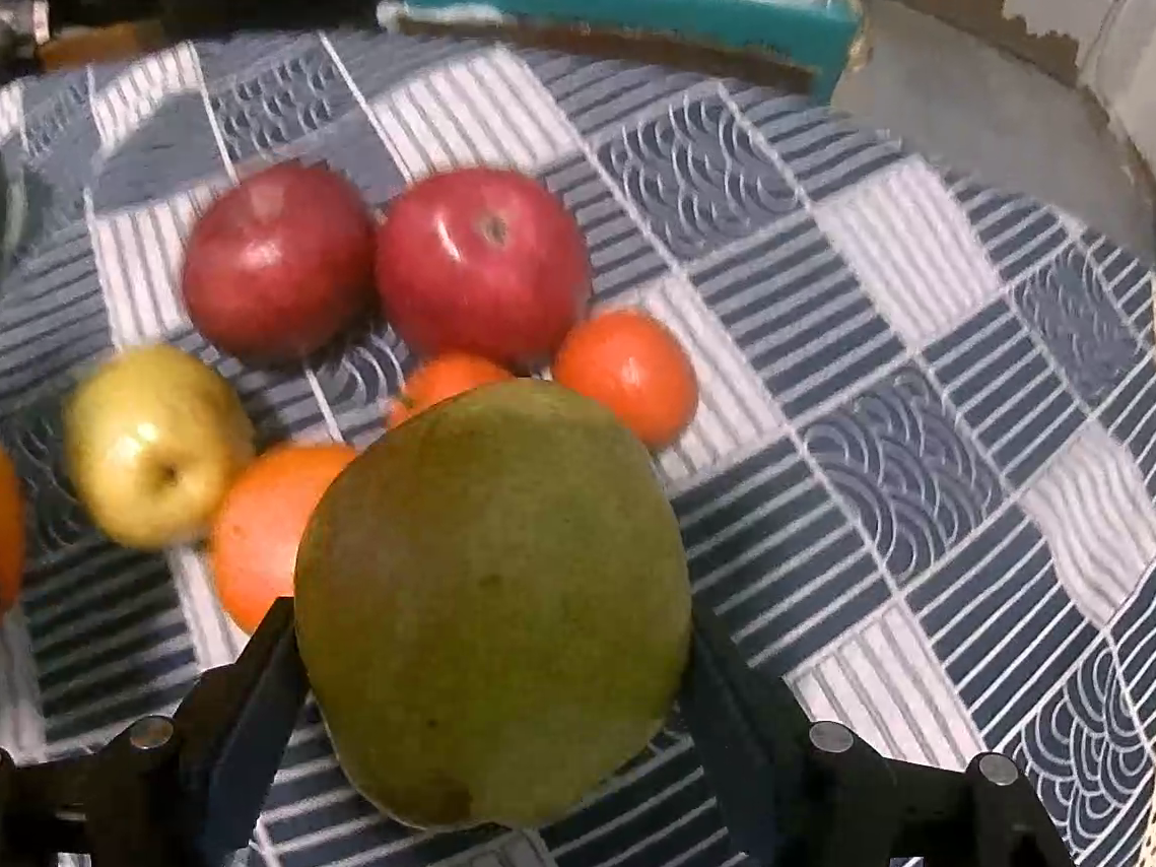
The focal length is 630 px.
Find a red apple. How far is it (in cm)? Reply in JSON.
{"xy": [480, 255], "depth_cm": 17.5}
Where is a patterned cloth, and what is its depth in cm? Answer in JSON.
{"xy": [921, 479], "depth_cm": 19.2}
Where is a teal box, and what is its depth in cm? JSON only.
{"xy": [808, 35], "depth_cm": 33.9}
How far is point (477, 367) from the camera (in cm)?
18.2
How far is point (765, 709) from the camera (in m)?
0.077
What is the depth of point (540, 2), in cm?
36.7
